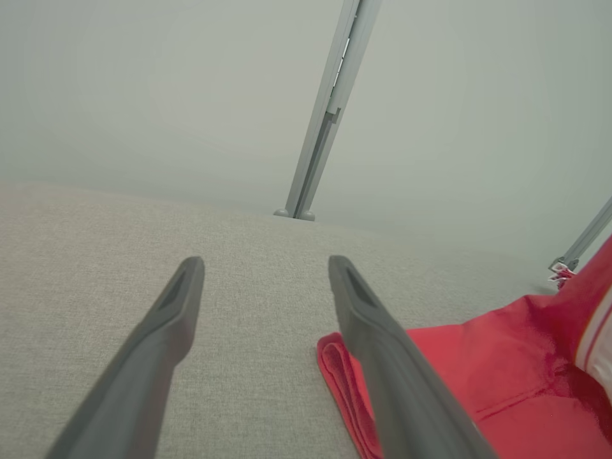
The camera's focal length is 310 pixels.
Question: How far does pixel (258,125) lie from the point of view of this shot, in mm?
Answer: Depth: 654 millimetres.

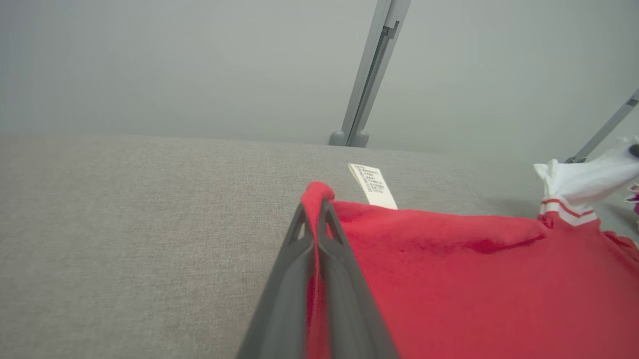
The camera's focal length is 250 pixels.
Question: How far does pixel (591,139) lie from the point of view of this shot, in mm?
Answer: Depth: 834 millimetres.

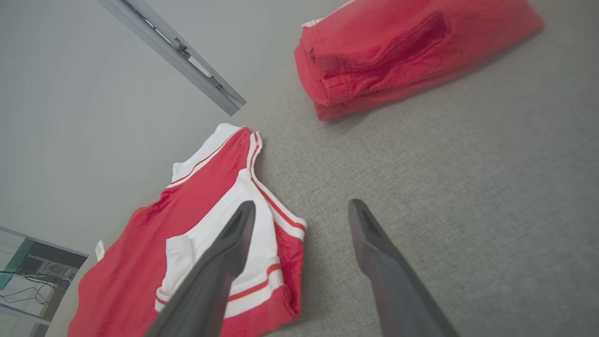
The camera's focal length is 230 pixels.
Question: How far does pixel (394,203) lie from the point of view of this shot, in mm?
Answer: Depth: 130 millimetres.

